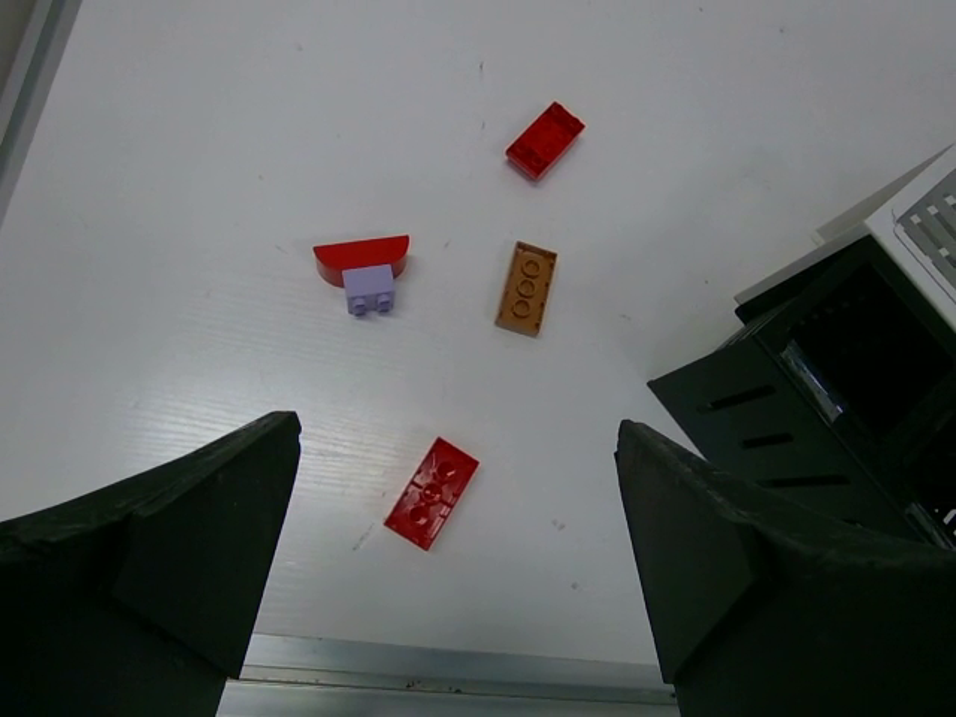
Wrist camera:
Query: Does the orange-brown lego located at <532, 265> have a width above 5.2 cm?
Result: No
Query: is the red lego located at <420, 514> less than 7 cm across
Result: Yes
Query: Is the gripper opening of 6 cm too narrow to fit around the purple brick located at <369, 287>?
Result: No
